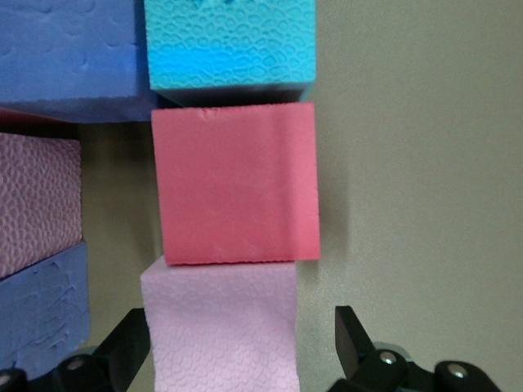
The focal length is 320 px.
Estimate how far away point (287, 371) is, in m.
0.123
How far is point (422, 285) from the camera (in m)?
0.184
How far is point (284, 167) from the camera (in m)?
0.117
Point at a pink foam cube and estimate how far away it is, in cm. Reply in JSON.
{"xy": [237, 167], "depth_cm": 11.6}
